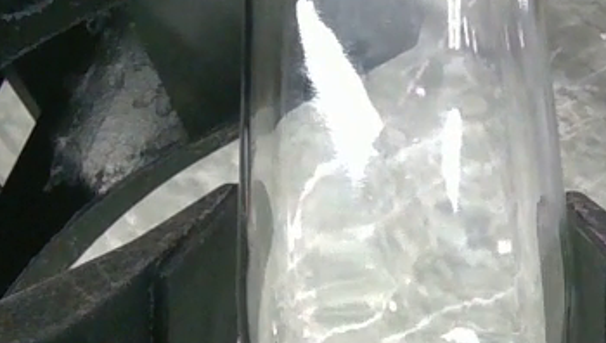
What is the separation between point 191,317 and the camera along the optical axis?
119 millimetres

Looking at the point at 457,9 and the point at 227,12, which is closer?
the point at 457,9

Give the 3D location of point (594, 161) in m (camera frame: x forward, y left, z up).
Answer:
(0.450, -0.182, 0.005)

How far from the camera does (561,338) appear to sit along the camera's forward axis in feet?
0.391

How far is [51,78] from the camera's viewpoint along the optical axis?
6.99 inches

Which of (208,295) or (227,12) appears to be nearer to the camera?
(208,295)

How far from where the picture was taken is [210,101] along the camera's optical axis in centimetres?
17.8

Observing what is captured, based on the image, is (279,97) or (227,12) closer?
(279,97)

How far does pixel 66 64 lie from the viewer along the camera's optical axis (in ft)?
0.590

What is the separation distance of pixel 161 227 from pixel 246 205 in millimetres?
15

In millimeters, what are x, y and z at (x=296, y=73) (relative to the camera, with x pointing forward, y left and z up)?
(126, 1, 16)

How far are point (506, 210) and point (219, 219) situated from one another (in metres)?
0.048

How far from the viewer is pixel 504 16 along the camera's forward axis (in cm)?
12.5

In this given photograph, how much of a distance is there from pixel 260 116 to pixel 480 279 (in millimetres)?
46

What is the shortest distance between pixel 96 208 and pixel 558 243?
0.100 meters

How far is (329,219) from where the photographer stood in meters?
0.122

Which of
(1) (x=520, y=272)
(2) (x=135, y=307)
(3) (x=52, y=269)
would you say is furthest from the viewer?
(3) (x=52, y=269)

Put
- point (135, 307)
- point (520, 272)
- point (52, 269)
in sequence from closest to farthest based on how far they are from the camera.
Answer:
1. point (135, 307)
2. point (520, 272)
3. point (52, 269)

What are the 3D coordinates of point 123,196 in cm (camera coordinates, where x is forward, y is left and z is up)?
(17.7, 3.9, -0.5)

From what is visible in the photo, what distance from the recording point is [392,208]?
12.1 centimetres

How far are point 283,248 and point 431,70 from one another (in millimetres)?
38

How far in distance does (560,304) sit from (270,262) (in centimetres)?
4.7

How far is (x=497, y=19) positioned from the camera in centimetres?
12.5
